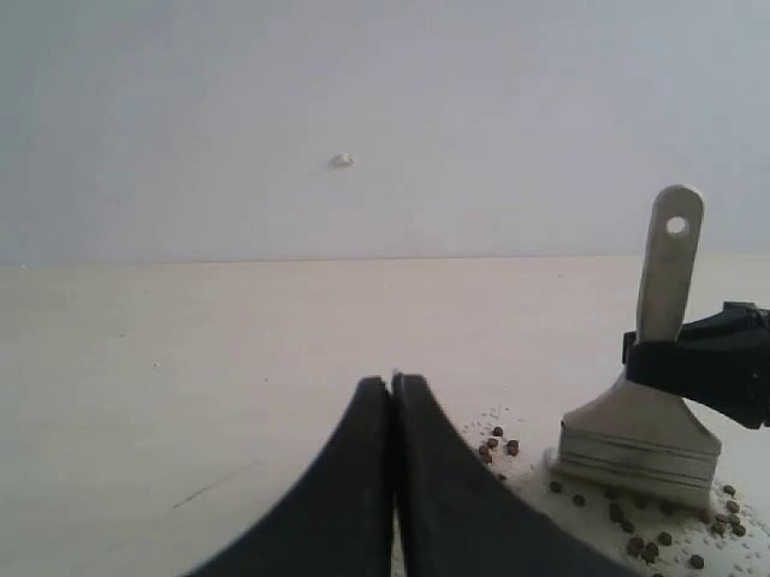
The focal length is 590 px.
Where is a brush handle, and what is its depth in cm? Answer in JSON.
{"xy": [677, 209], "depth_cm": 29.0}
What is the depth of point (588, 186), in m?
0.760
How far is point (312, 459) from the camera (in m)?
0.407
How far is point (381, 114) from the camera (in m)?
0.660
